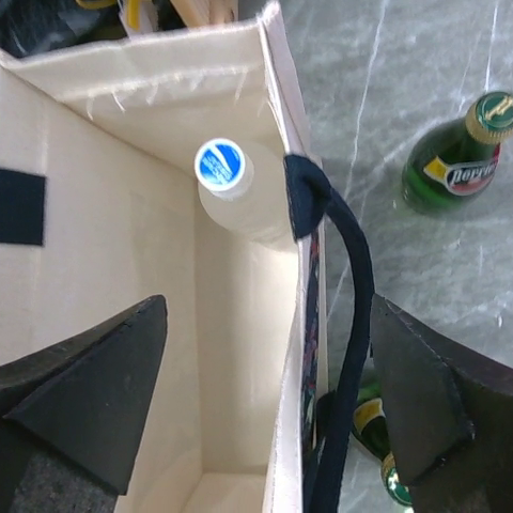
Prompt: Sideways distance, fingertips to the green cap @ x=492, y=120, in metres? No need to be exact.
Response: For the green cap @ x=492, y=120: 0.12 metres right.

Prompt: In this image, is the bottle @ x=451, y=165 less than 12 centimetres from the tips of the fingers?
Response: no

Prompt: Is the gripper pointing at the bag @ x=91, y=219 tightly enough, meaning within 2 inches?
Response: no

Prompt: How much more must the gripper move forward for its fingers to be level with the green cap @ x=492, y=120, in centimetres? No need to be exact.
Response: It's 13 centimetres.

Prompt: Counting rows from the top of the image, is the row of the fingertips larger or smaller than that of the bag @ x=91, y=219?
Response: The row number is larger for the fingertips.

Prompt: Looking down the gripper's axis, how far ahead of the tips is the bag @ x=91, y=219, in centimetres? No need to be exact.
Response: The bag @ x=91, y=219 is 10 centimetres ahead.

